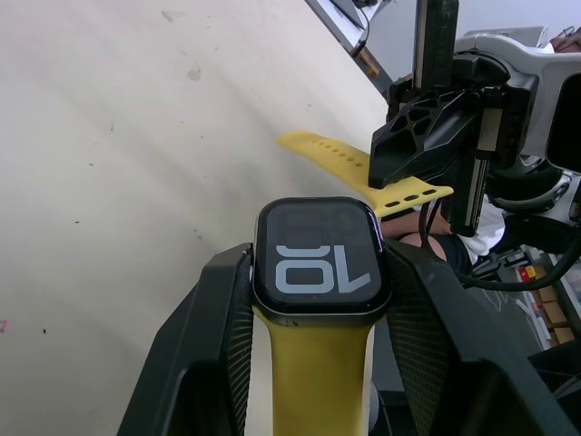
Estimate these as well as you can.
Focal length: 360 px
The point at [250, 325] is how far from the camera? Measure in inches. Answer: 3.4
How far away from the viewer does the point at [160, 215] sit? Measure in inches. Answer: 6.4
Need depth of the point at [329, 358] from the camera. Measure in inches. Answer: 3.4
